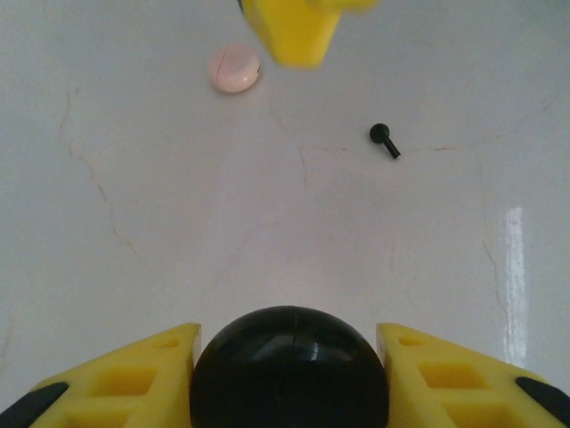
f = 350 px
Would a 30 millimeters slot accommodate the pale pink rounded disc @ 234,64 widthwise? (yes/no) No
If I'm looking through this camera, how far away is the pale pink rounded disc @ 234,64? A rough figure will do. 12 inches
